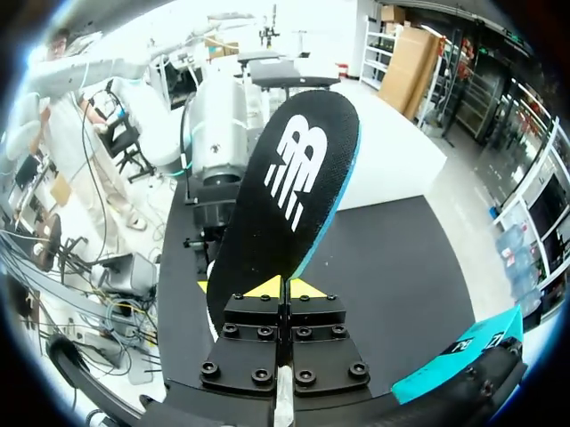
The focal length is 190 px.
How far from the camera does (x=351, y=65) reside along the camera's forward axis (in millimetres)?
3485

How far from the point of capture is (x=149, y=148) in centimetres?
25.5

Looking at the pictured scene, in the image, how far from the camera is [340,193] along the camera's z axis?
93 mm

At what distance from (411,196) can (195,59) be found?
4593 millimetres

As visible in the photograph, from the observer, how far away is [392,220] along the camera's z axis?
1.319ft

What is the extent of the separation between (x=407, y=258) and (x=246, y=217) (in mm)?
371

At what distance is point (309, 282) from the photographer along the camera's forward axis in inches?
12.71

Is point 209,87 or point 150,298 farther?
point 150,298

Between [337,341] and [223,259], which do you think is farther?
[223,259]

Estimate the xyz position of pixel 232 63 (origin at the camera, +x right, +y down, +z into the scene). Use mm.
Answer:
(-959, -2620, 2546)

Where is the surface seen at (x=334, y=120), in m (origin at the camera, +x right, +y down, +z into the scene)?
(0.029, -0.052, 0.099)

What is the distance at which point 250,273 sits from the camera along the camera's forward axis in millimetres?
137

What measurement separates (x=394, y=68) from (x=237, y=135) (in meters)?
3.462

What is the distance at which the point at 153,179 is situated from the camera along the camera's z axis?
1.581 meters

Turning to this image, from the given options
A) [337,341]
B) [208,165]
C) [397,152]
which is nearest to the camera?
[337,341]

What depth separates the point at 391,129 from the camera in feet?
1.620

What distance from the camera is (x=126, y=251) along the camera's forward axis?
1.081 metres

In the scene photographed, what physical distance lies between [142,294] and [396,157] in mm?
1244

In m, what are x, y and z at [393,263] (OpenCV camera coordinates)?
(0.226, 0.114, 0.338)

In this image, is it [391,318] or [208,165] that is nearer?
[208,165]

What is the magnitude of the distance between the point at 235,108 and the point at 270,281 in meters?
0.273

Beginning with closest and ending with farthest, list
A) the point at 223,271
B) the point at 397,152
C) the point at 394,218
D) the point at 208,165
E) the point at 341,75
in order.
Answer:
1. the point at 223,271
2. the point at 208,165
3. the point at 397,152
4. the point at 394,218
5. the point at 341,75

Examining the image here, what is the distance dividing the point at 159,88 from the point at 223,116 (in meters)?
1.885
